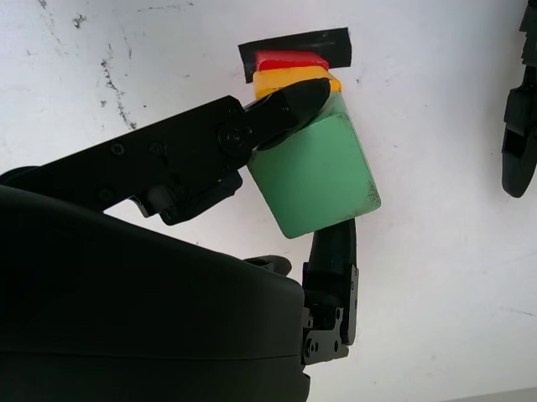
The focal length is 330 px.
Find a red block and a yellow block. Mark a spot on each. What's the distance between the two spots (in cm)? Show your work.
Red block: pixel (267, 59), depth ≈ 22.1 cm
Yellow block: pixel (269, 81), depth ≈ 20.5 cm
Difference in the image plane ≈ 2.1 cm
Depth difference = 22.1 - 20.5 = 1.6 cm
Total distance = sqrt(difference in the image plane^2 + depth difference^2) = sqrt(2.1^2 + 1.6^2) = 2.6 cm
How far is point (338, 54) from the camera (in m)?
0.263
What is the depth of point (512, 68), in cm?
27.8
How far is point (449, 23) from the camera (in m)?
0.257
